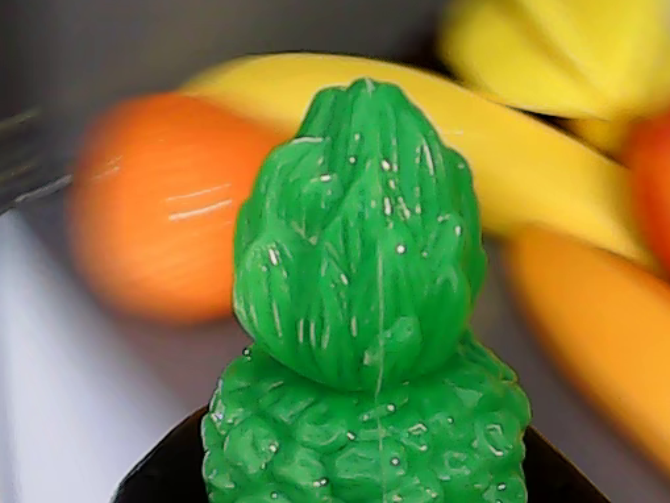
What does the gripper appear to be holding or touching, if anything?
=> It appears to be at a bumpy, shiny green plastic object, though the contact itself can't be seen clearly.
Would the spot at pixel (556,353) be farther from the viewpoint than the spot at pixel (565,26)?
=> no
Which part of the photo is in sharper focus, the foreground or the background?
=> The foreground is sharper, while the background is blurred.
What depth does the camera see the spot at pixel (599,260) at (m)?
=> 0.20 meters
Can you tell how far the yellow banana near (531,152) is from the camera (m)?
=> 0.23 meters
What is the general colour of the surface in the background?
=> Greyish, with a pale area at lower left
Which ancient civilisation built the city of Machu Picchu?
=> The Inca civilisation built Machu Picchu.
